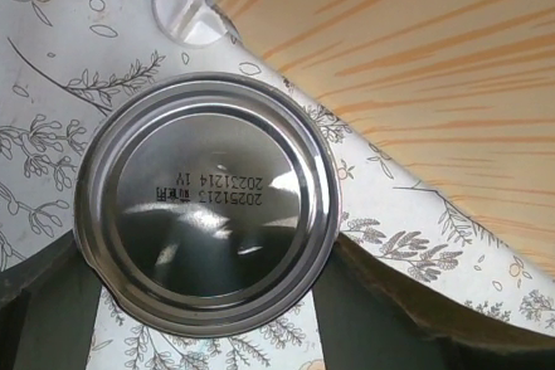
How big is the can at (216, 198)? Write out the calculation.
Real size ≈ 6.3 cm
Edges: (105, 281), (315, 126)
Size in the image = √((315 − 105)² + (281 − 126)²) = 261 px
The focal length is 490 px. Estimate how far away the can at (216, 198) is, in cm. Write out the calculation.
Distance from the camera = focal length × real size / size in the image = 490 × 6.3 / 261 = 11.8 cm
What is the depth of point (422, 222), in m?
0.255
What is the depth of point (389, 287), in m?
0.093
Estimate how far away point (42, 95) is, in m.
0.202
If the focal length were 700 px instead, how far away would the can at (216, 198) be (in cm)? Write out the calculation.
Distance from the camera = focal length × real size / size in the image = 700 × 6.3 / 261 = 16.9 cm
